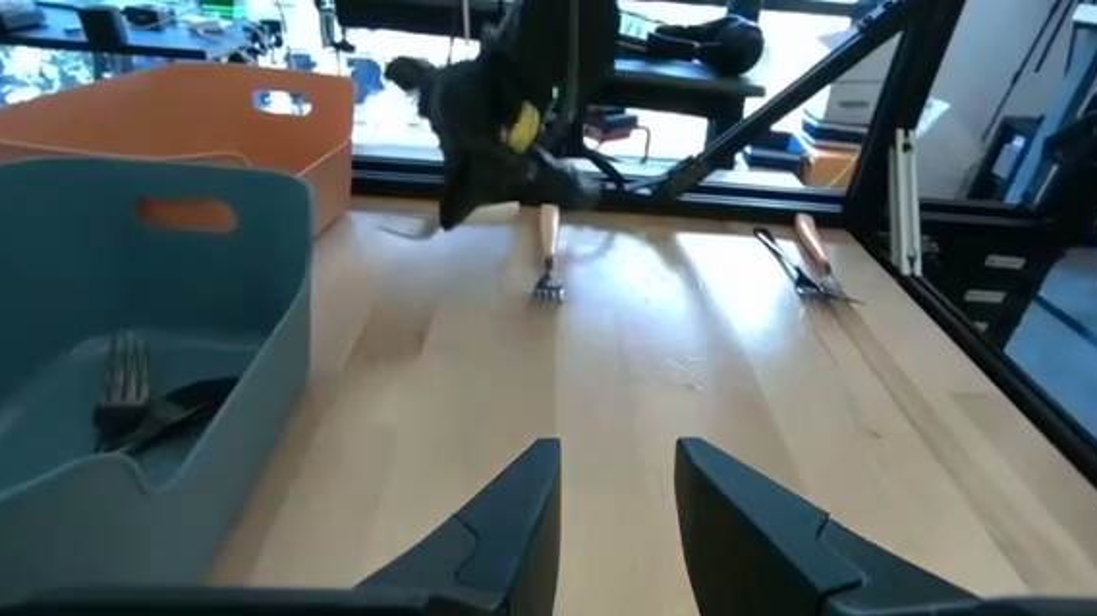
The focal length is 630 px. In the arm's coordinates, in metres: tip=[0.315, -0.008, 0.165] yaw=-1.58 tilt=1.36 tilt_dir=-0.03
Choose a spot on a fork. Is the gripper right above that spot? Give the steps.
Fork: at (120, 408)
Going straight down, the gripper lands: below the picture
Gap right in the picture: about -0.245 m
Gap up in the picture: about 0.195 m
Picture right, in the arm's axes = (cos(yaw), sin(yaw)) = (cos(-1.58), sin(-1.58)) = (-0.009, -1.000)
Picture up, in the arm's axes = (-sin(yaw), cos(yaw)) = (1.000, -0.009)
Move = gap right * picture right + gap up * picture up = -0.245 * (-0.009, -1.000) + 0.195 * (1.000, -0.009) = (0.197, 0.243) m
Target = tip + move = (0.315, -0.008) + (0.197, 0.243) = (0.512, 0.235) m
Length of the move = sqrt(0.197^2 + 0.243^2) = 0.313 m
Lined up (within 0.02 m)? 0.313 >= 0.02, so no
